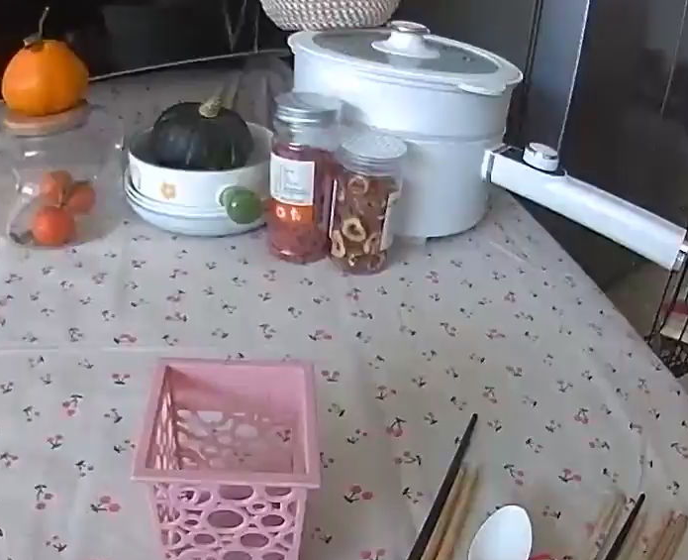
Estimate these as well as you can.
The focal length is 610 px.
(1) The spot at pixel (339, 344) — depth? Tell me briefly.
Solution: Depth: 472mm.
(2) Tell me which of the spot at pixel (540, 538) and the pink basket @ (226, 482) sits nearer to the lens. Answer in a sentence.
Solution: The pink basket @ (226, 482) is nearer.
(3) How much distance separates the camera from the spot at pixel (57, 251)? Answer in a sentence.
Solution: It's roughly 535mm from the lens.
(4) Is it the spot at pixel (52, 362) or the spot at pixel (577, 351) that's farther from the camera? Tell me briefly.
Solution: Farther: the spot at pixel (577, 351)
(5) please estimate depth for the spot at pixel (649, 383)
Answer in a sentence.
Solution: It's 478mm away.
